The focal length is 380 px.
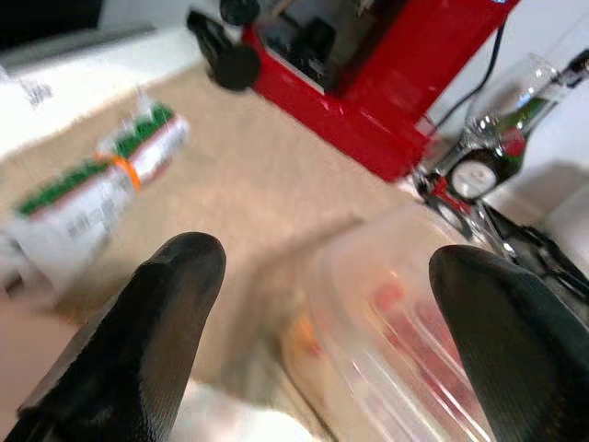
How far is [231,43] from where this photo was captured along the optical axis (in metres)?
0.381

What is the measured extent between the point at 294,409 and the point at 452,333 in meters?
0.110

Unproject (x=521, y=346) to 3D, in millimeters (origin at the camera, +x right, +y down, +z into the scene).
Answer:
(40, 22, 66)

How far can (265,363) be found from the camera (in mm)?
185

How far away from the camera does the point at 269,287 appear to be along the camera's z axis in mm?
219

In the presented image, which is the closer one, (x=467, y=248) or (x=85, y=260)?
(x=467, y=248)

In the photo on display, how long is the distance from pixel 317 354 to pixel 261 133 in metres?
0.218

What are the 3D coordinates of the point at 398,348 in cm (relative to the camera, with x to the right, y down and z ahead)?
(6.1, 7.7, 22.5)

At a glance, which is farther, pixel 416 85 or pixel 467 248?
pixel 416 85

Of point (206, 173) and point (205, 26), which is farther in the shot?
point (205, 26)

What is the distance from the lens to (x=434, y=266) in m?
0.103

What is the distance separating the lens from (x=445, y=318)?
0.099 metres

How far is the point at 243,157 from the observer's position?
0.302 meters

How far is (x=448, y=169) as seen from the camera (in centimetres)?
54.8

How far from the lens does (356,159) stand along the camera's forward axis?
441mm

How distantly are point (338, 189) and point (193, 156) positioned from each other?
148 mm

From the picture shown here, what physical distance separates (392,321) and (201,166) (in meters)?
0.166
